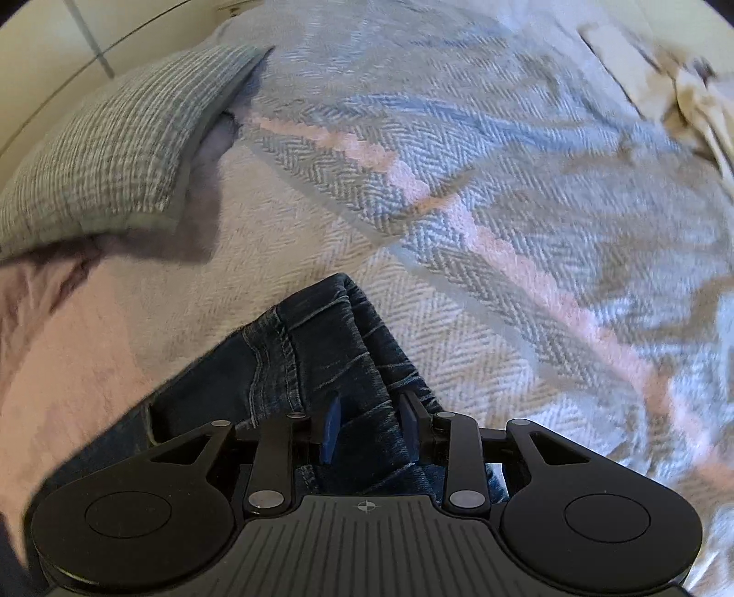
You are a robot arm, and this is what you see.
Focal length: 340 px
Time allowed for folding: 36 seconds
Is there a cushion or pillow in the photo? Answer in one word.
Yes
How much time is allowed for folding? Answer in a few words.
36 seconds
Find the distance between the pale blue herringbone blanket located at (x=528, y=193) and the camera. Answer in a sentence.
From where the picture was taken, the pale blue herringbone blanket located at (x=528, y=193) is about 8.7 inches away.
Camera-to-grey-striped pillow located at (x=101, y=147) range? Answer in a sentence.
The z-distance from the camera to the grey-striped pillow located at (x=101, y=147) is 8.1 inches.
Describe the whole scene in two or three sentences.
A dark folded denim garment lies on a herringbone blanket with pale blue, white and pink areas. A grey patterned pillow is at the upper left, and cream fabric with a fringe is at the upper right. A black gripper with blue-tipped fingers reaches in from the bottom.
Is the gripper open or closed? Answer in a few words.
It is open.
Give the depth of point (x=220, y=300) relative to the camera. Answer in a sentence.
The image puts point (x=220, y=300) at a depth of 9.4 inches.
